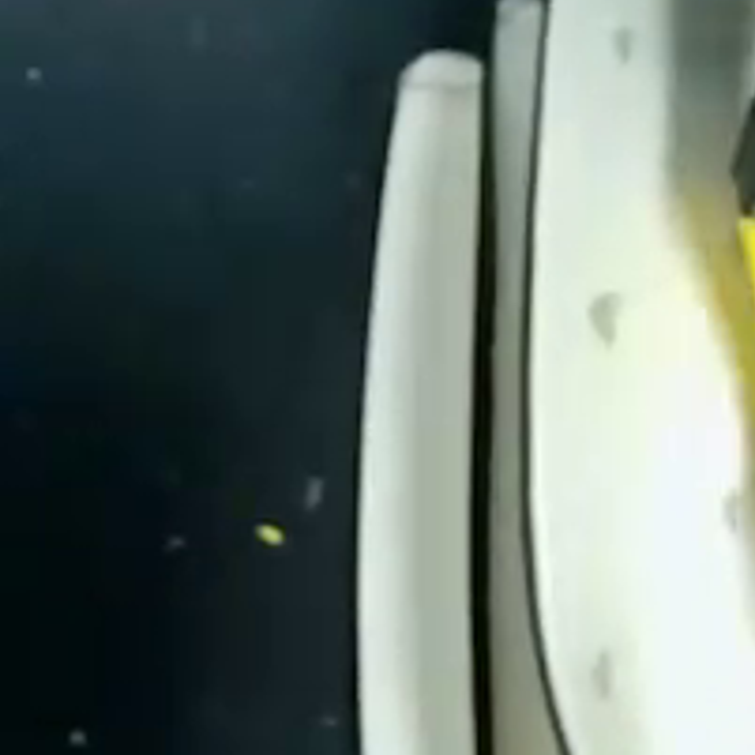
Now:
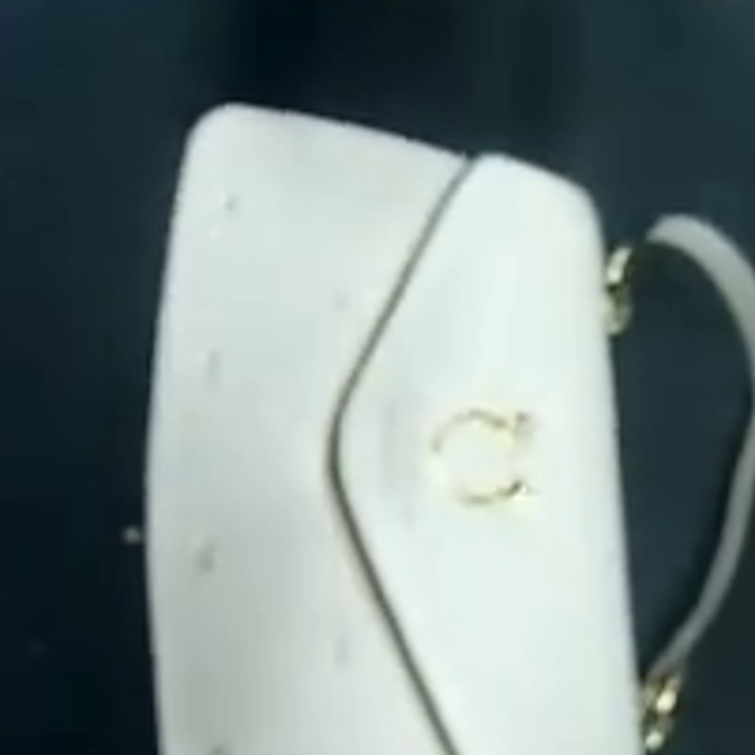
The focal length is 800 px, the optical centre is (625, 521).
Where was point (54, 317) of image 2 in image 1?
[152, 130]
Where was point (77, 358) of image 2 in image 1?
[187, 205]
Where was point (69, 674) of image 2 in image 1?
out of view
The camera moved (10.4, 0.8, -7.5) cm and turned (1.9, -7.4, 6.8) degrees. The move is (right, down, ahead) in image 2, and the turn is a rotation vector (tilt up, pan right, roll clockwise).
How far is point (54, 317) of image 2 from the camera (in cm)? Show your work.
Same point in image 1: (152, 130)
Lens distortion: too large to triangulate
Depth by eye ≈ 20.0 cm
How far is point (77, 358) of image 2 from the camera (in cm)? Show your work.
Same point in image 1: (187, 205)
Lens distortion: too large to triangulate
Depth by eye ≈ 20.3 cm
